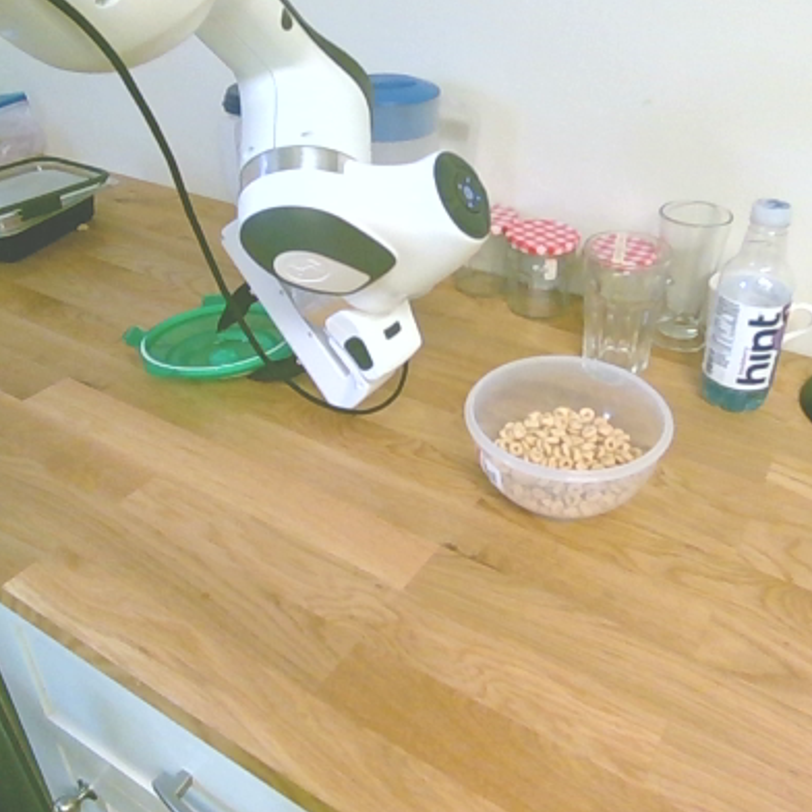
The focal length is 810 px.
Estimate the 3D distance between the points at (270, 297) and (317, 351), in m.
0.065
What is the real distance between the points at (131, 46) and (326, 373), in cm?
39.8
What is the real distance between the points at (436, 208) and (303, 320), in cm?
21.2
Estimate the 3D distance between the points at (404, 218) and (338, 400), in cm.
23.5
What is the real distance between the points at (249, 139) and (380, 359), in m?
0.208
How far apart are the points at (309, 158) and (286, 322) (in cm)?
22.2
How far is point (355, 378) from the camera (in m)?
0.705
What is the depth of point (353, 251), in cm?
55.1
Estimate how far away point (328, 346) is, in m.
0.716
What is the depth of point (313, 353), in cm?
72.6
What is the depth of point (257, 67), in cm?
55.8
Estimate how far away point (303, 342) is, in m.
0.728
